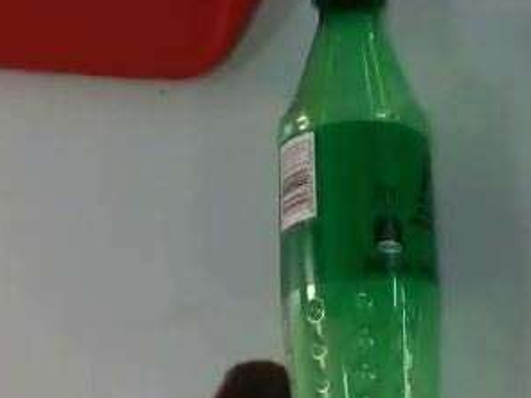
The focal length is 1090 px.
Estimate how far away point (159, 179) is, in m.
0.487
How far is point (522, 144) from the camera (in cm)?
47.0
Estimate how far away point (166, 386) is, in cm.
45.2
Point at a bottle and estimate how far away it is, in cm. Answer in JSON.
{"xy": [360, 265], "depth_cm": 39.7}
